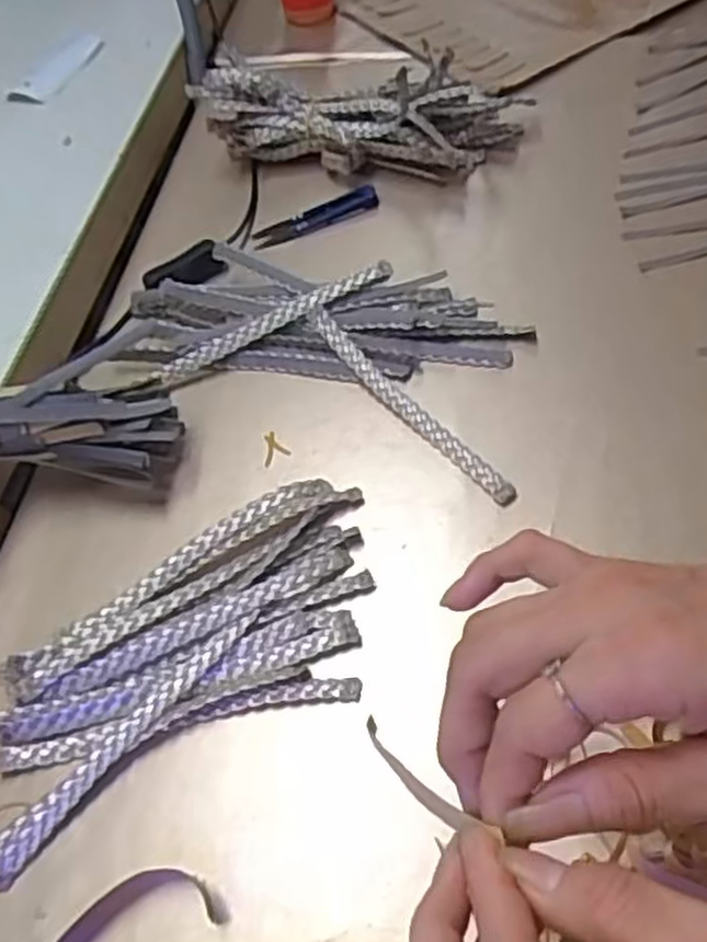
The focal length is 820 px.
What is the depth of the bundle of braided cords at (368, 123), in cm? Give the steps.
Edges: (195, 101), (531, 103)
True span ≈ 26.4 cm
Span in the image = √((531 − 195)² + (103 − 101)²) = 336 px
Distance = focal length × true span ÷ span in the image = 820 × 26.4 ÷ 336 = 64.4 cm
